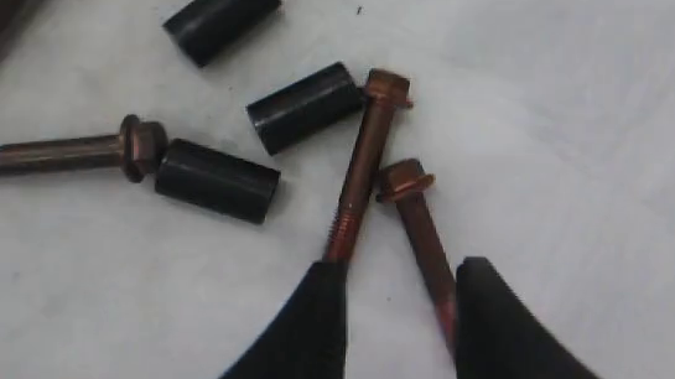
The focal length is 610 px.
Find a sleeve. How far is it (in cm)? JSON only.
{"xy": [304, 107], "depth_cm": 19.0}
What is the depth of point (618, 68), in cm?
22.5
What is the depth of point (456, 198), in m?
0.210
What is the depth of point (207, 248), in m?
0.193
